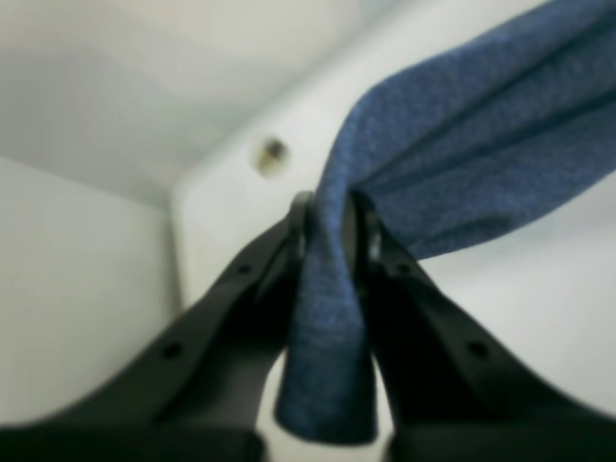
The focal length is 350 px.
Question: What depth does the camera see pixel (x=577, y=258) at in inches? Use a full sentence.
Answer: Pixel (x=577, y=258) sits 10.8 inches from the camera.

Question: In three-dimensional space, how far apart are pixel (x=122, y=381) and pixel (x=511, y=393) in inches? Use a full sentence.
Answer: A straight line from pixel (x=122, y=381) to pixel (x=511, y=393) would be 2.4 inches long.

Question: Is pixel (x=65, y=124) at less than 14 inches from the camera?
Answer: No

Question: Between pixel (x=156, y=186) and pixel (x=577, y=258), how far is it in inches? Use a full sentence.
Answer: A straight line from pixel (x=577, y=258) to pixel (x=156, y=186) would be 28.5 inches long.

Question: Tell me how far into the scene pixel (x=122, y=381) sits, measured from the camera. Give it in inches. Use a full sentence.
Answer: The distance from the camera to pixel (x=122, y=381) is 2.3 inches.

